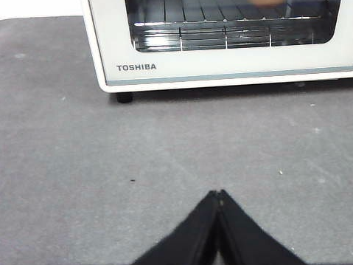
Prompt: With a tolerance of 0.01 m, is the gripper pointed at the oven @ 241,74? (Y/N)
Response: N

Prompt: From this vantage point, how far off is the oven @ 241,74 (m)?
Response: 0.389 m

